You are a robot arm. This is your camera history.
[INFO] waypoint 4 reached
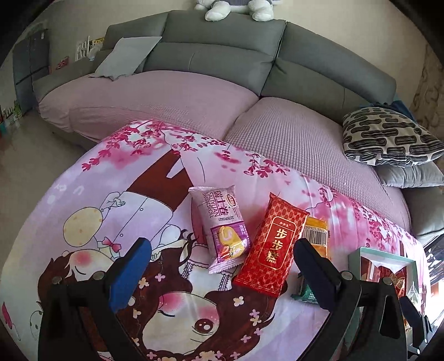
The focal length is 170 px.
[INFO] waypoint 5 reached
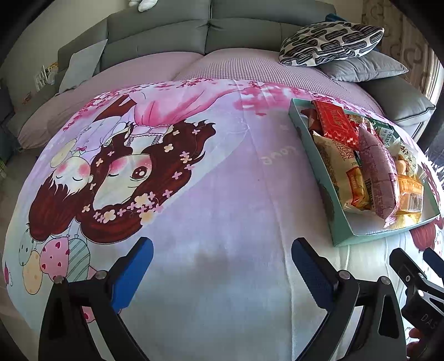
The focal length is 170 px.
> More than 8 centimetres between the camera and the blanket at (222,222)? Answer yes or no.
Yes.
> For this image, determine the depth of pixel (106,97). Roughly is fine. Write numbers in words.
Thirty-two centimetres.
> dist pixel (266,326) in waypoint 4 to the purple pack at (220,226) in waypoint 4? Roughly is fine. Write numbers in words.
Thirteen centimetres.
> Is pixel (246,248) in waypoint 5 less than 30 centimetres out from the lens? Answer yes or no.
Yes.
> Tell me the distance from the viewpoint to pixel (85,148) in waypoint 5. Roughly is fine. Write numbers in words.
Twenty centimetres.
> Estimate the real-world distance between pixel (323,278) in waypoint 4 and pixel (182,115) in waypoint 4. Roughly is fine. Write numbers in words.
Forty-seven centimetres.
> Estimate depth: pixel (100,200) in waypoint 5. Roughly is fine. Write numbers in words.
Sixteen centimetres.
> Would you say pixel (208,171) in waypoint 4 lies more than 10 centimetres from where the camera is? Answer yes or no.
Yes.
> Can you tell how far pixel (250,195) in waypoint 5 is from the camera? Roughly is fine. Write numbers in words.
Sixteen centimetres.
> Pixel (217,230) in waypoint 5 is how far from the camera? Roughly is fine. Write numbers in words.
Fifteen centimetres.
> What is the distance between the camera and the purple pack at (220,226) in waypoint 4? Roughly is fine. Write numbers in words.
Eighteen centimetres.
